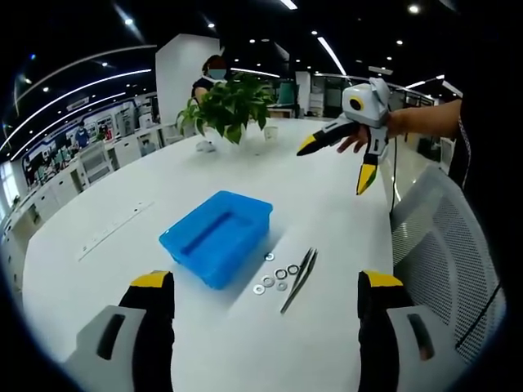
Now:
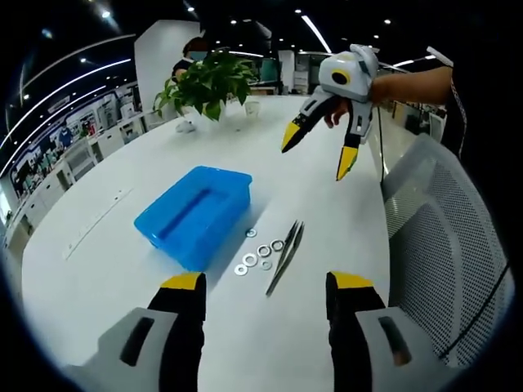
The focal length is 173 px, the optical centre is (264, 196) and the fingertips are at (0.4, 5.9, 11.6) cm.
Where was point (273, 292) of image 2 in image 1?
[287, 310]
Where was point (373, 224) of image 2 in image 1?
[380, 252]
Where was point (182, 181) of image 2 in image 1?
[206, 204]
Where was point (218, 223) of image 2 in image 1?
[240, 246]
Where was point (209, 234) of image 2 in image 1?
[232, 256]
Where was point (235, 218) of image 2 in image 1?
[255, 243]
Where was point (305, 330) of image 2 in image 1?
[317, 345]
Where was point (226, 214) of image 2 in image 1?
[248, 239]
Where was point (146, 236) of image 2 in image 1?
[169, 251]
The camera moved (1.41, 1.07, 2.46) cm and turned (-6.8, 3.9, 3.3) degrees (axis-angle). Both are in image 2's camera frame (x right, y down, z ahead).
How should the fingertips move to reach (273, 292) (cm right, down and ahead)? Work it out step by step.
Match in image 1: (287, 310)
Lens distortion: too large to triangulate
Estimated depth ~ 17.8 cm
Right of the camera ~ 1.0 cm
Down from the camera ~ 11.2 cm
Offset = (right, down, depth) - fingertips = (1.0, 11.2, 17.8) - (0.4, 5.9, 11.6) = (0.6, 5.3, 6.2) cm
Between the fingers? no
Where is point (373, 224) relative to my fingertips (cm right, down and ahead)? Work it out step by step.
Match in image 1: (380, 252)
Lens distortion: too large to triangulate
Estimated depth ~ 24.3 cm
Right of the camera ~ 18.0 cm
Down from the camera ~ 4.8 cm
Offset = (right, down, depth) - fingertips = (18.0, 4.8, 24.3) - (0.4, 5.9, 11.6) = (17.6, -1.1, 12.7) cm
Between the fingers? no
